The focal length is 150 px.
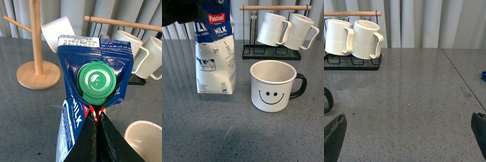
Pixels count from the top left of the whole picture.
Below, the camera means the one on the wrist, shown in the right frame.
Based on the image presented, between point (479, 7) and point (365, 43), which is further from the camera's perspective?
point (479, 7)

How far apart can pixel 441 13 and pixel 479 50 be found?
0.790 ft

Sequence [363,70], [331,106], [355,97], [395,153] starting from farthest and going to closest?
[363,70], [355,97], [331,106], [395,153]

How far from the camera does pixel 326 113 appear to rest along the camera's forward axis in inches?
12.42

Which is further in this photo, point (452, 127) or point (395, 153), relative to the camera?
point (452, 127)

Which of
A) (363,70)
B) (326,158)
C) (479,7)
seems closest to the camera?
(326,158)

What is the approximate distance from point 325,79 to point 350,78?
7.2cm

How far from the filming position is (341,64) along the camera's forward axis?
537 mm

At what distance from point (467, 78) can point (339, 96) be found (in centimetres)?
37.4

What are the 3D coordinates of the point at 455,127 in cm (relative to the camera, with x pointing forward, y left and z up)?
(30.4, -9.6, -8.8)

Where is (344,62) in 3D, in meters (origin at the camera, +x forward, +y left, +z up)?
(0.553, 0.224, 0.070)

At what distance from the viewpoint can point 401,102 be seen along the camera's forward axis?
1.194ft

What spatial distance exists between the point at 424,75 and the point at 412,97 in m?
0.129

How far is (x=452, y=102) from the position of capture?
0.372 m

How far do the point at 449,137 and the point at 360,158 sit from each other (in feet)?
0.512

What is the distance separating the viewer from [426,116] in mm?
326

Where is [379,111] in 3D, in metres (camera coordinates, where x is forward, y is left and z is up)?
(0.331, 0.056, -0.066)

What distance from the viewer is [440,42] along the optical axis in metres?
0.741

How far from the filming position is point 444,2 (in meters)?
0.662

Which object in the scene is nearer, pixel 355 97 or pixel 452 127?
pixel 452 127

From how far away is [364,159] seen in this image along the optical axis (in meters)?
0.233

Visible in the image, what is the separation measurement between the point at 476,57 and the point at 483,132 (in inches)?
24.25

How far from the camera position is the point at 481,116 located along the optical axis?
0.309 feet
